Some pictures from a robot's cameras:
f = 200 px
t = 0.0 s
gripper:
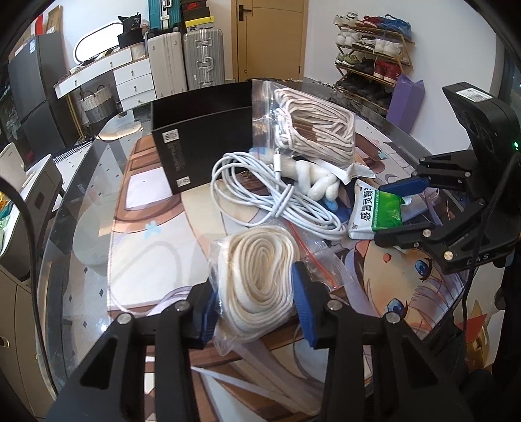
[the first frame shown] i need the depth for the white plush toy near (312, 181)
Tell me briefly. The white plush toy near (312, 181) sits about 17 centimetres away.
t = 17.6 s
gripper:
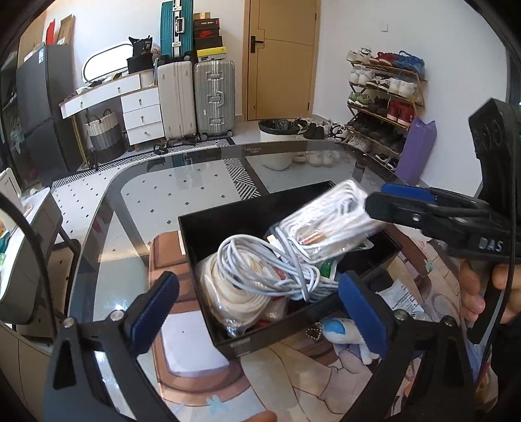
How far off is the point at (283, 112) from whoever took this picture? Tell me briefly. Somewhere near 224 centimetres.
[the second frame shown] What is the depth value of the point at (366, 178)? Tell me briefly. It's about 40 centimetres away.
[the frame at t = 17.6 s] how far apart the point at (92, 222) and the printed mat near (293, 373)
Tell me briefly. Roughly 37 centimetres.
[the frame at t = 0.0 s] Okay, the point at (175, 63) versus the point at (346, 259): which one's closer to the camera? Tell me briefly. The point at (346, 259) is in front.
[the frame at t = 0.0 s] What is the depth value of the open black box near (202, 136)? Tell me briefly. Depth: 16 centimetres.
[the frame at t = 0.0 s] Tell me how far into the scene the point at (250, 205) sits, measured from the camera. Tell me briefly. I'd say 18 centimetres.
